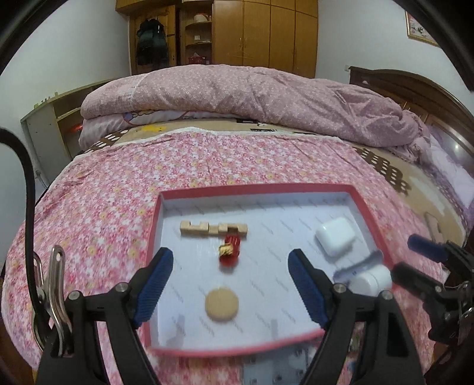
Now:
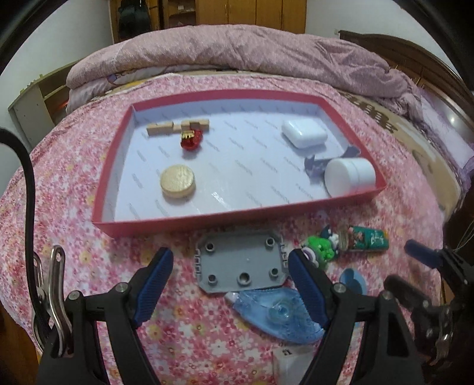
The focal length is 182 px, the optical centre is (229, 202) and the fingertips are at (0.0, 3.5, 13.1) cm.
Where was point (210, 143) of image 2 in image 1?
[249, 254]
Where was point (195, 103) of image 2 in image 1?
[230, 197]
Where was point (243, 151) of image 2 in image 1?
[280, 264]
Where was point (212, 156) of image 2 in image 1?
[251, 271]
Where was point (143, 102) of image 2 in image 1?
[174, 191]
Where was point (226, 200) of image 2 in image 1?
[266, 321]
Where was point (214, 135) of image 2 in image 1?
[251, 243]
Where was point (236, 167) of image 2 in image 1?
[274, 284]
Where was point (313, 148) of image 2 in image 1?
[342, 253]
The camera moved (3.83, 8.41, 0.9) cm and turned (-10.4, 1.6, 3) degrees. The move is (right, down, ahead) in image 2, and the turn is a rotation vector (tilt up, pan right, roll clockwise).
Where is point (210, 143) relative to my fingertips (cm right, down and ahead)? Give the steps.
In image 1: (249, 254)
Lens distortion: small
With the camera's turn undone = (249, 254) rotated by (10.4, -1.6, -3) degrees = (245, 219)
Disparity in y = 219 - 143 = 76 px
Pixels from centre = 219 - 202 = 17 px
Depth = (focal length · move down - pixels from centre · move ahead) / disparity = (182 · 8.41 - 17 · 0.9) / 76 = (1530.62 - 15.3) / 76 = 1515.32 / 76 = 19.9 cm
Right of the camera ≈ -2.1 cm
Down from the camera ≈ -6.7 cm
Offset = (right, down, depth) - fingertips = (-2.1, -6.7, 19.9) - (0.0, 3.5, 13.1) = (-2.1, -10.2, 6.8) cm
Would closing now pinch that exact spot? no
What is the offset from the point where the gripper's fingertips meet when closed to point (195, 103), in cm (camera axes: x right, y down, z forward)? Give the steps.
In image 1: (230, 197)
Lens distortion: too large to triangulate
Depth ≈ 21.3 cm
Right of the camera ≈ -4.5 cm
Down from the camera ≈ -13.1 cm
Offset = (right, down, depth) - fingertips = (-4.5, -13.1, 21.3) - (0.0, 3.5, 13.1) = (-4.5, -16.6, 8.2) cm
Would closing now pinch that exact spot? no
